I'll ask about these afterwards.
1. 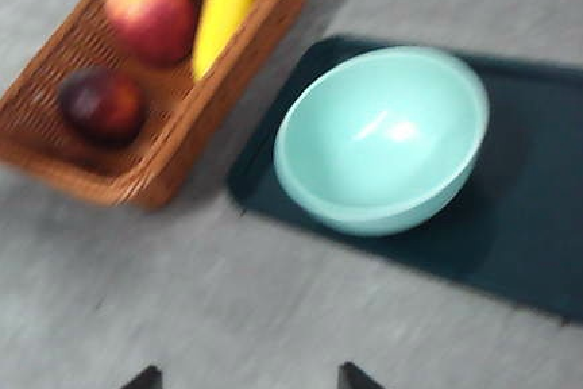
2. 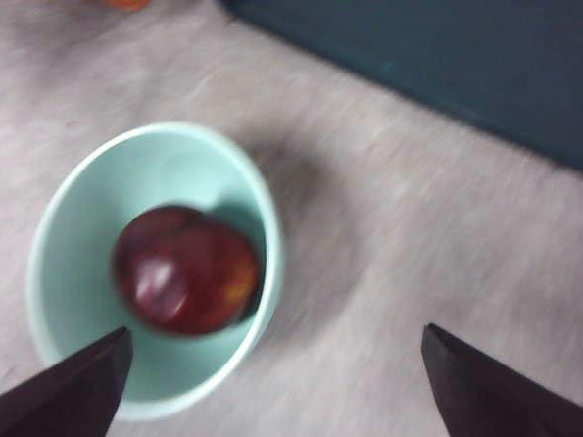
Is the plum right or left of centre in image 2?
Left.
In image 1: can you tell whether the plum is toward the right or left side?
Left.
